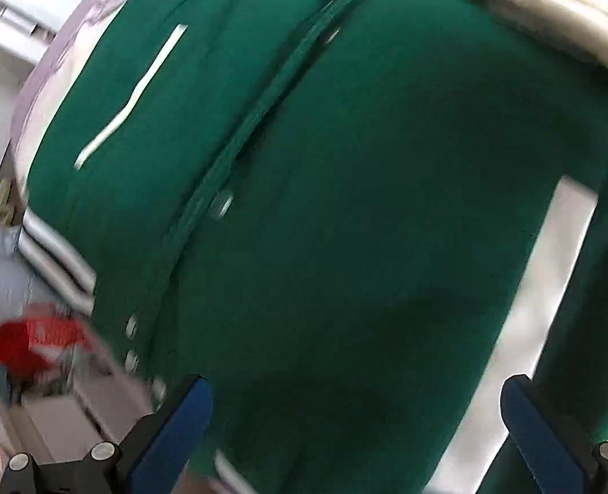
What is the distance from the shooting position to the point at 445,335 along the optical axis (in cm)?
16.0

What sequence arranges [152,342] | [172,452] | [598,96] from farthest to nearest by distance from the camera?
[152,342] → [598,96] → [172,452]

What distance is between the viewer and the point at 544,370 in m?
0.137

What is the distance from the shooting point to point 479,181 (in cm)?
16.7

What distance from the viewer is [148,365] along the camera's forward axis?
0.234 meters

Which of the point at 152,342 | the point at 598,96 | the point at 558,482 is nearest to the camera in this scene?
the point at 558,482

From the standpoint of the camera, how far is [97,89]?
297 mm

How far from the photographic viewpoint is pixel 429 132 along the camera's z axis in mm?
182

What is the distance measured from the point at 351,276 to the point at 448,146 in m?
0.090

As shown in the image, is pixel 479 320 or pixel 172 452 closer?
pixel 172 452

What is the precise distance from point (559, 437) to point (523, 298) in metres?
0.103

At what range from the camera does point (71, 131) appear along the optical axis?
0.970 feet

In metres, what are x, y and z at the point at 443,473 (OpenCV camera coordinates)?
(0.069, 0.118, 0.145)

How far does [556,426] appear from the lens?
0.062 meters

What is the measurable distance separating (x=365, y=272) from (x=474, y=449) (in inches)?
4.39

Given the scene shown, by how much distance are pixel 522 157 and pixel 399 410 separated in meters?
0.151

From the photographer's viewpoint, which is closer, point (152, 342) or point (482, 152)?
point (482, 152)

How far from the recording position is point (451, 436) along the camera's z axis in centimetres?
14.7

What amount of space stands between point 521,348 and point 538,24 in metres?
0.218

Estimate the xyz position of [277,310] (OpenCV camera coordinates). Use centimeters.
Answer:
(-1.5, 3.6, 19.8)

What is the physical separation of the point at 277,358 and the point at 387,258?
0.083m

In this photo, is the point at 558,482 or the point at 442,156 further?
the point at 442,156

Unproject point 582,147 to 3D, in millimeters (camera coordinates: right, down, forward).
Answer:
(153, -61, 146)
